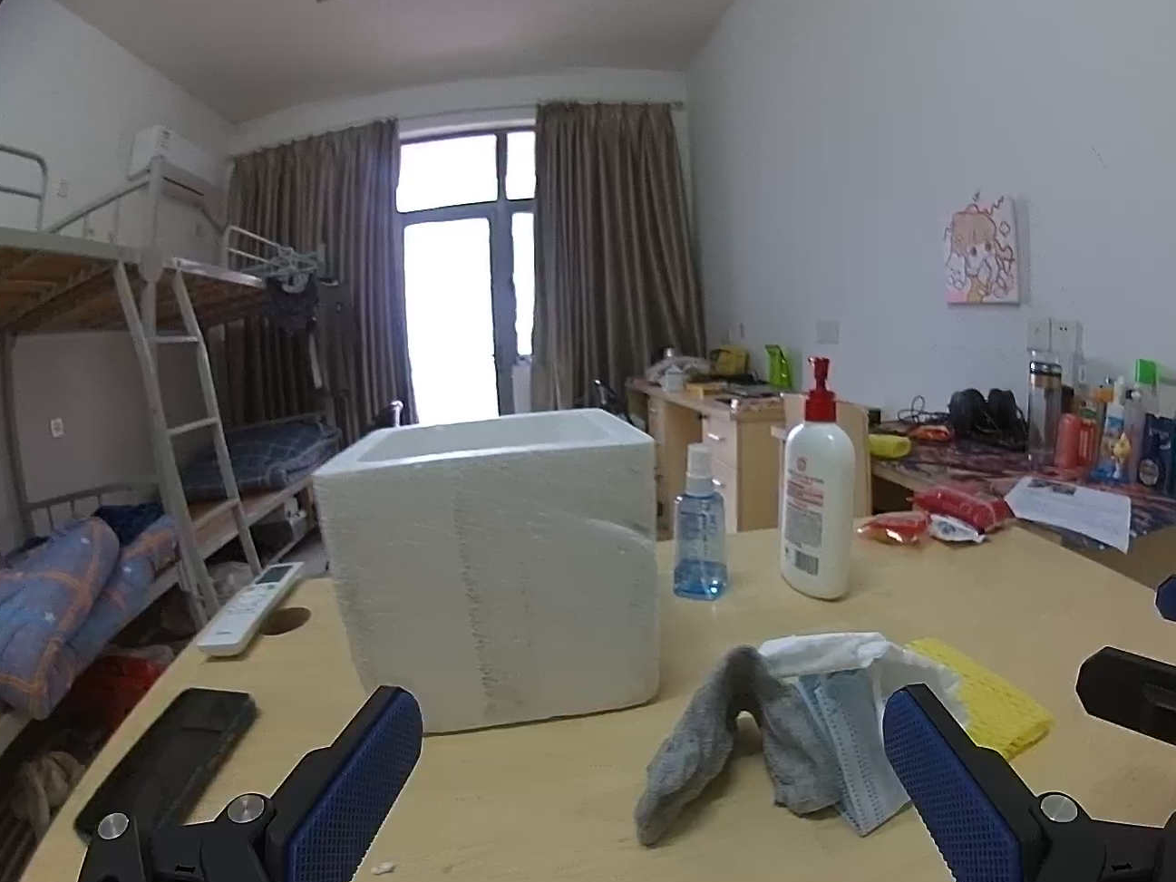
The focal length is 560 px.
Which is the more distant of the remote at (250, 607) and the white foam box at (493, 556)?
The remote.
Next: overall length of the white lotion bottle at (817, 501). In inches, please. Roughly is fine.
Around 8in, longest side.
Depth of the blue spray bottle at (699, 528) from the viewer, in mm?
The camera is 449mm from the blue spray bottle at (699, 528).
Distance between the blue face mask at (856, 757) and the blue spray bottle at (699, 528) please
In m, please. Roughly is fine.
I get 0.26m.
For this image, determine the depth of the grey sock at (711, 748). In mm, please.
That's 236mm.
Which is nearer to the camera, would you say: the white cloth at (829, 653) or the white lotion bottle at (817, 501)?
The white cloth, I think.
